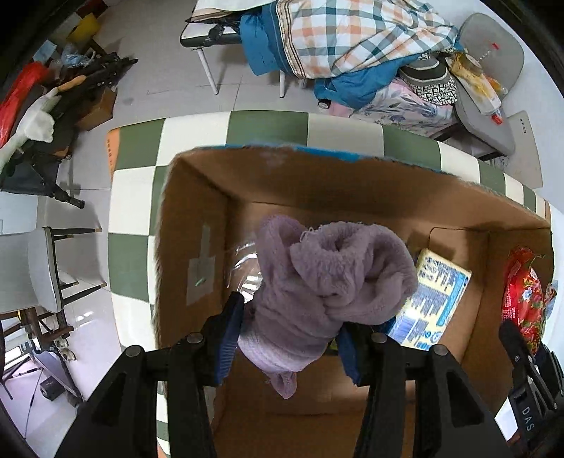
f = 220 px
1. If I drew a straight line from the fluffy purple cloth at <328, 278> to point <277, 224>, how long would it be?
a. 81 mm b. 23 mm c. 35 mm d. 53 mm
c.
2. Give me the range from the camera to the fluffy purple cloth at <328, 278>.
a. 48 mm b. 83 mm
b.
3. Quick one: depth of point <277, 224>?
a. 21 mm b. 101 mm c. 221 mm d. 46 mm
b.
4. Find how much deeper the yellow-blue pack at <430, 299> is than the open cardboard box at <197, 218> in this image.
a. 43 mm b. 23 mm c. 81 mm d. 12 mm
b.
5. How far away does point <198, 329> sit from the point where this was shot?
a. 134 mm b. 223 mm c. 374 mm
a.
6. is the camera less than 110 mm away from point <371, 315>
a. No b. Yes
b.
